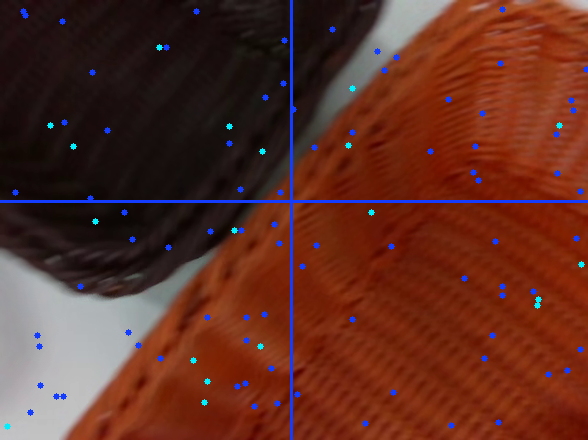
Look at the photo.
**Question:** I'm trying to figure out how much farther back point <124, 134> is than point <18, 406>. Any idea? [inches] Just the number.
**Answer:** 1.8

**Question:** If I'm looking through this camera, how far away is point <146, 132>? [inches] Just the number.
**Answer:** 12.4

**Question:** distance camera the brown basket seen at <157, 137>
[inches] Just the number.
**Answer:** 12.3

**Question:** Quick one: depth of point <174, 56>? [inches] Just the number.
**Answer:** 13.0

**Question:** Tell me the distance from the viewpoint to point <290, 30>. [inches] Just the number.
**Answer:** 11.9

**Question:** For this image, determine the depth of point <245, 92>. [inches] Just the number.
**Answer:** 12.7

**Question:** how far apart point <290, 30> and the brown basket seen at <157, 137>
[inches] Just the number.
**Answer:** 3.7

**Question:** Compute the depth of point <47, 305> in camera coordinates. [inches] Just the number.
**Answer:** 11.2

